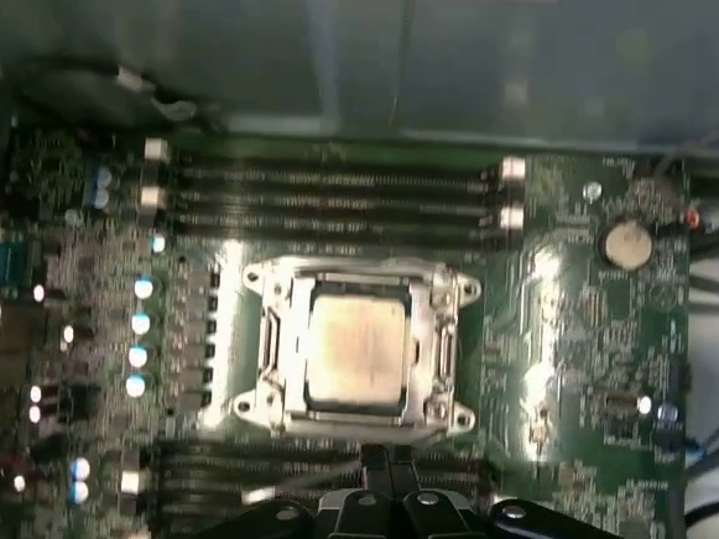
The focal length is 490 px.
**Question:** From the camera, how far is the grey metal cpu cover at <274, 336>? No need to be exact. Use a full sentence.
**Answer:** Relative to the camera, the grey metal cpu cover at <274, 336> sits at a depth of 21 centimetres.

**Question:** please estimate depth for the spot at pixel <434, 254>
No need to be exact. Use a full sentence.
**Answer:** The z-distance from the camera to the spot at pixel <434, 254> is 21 centimetres.

**Question:** What distance is the green motherboard at <582, 334> from the camera at? No need to be exact. Use a full sentence.
**Answer:** In this image, the depth of the green motherboard at <582, 334> is roughly 21 centimetres.

**Question:** Find the distance between the spot at pixel <436, 126> and the camera. No need to be exact. Use a full sentence.
**Answer:** The depth of the spot at pixel <436, 126> is 20 centimetres.

**Question:** what is distance of the spot at pixel <583, 33> to the camera
No need to be exact. Use a full sentence.
**Answer:** The range from the camera to the spot at pixel <583, 33> is 13 centimetres.

**Question:** How far is the spot at pixel <145, 249> away from the green motherboard at <582, 334>? No need to be exact. Use a full sentence.
**Answer:** Between the spot at pixel <145, 249> and the green motherboard at <582, 334>, the distance is 19 centimetres.

